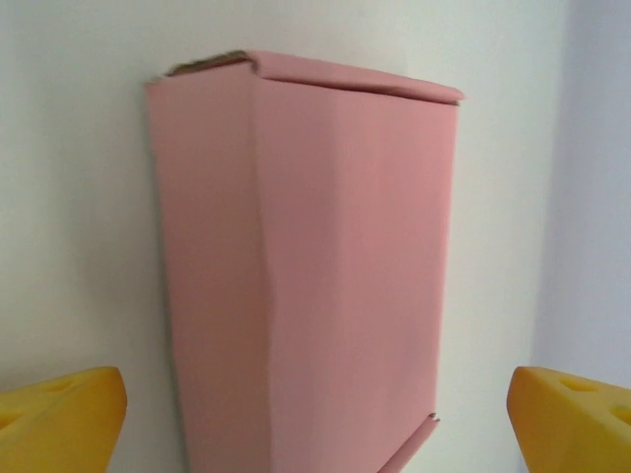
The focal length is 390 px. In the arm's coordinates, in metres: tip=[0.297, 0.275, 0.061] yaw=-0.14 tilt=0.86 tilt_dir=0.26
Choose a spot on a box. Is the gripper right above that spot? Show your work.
Box: pixel (306, 266)
Spot straight below the gripper: (297, 370)
Offset right in the picture ≈ 0.003 m
Offset up in the picture ≈ 0.028 m
Picture right, in the arm's axes = (cos(yaw), sin(yaw)) = (cos(-0.14), sin(-0.14)) = (0.990, -0.140)
Picture up, in the arm's axes = (-sin(yaw), cos(yaw)) = (0.140, 0.990)
Move = offset right × picture right + offset up × picture up = 0.003 × (0.990, -0.140) + 0.028 × (0.140, 0.990) = (0.007, 0.027) m
Goal = tip + move = (0.297, 0.275) + (0.007, 0.027) = (0.304, 0.302) m
Length of the move = √(0.007² + 0.027²) = 0.028 m
Lined up (within 0.02 m)? 0.028 ≥ 0.02, so no
